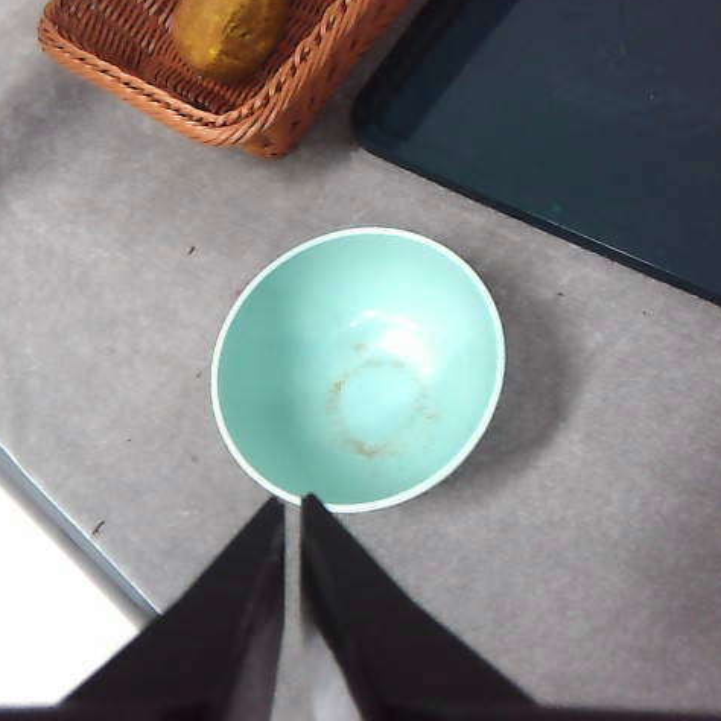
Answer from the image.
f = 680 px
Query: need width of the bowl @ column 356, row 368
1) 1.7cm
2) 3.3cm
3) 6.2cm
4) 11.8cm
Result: 4
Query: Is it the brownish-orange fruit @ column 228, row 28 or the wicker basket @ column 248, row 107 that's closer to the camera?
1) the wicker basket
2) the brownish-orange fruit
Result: 1
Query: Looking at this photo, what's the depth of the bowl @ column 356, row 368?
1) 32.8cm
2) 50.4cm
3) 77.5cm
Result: 1
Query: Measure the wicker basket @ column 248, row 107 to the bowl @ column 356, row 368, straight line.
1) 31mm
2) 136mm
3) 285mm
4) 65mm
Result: 2
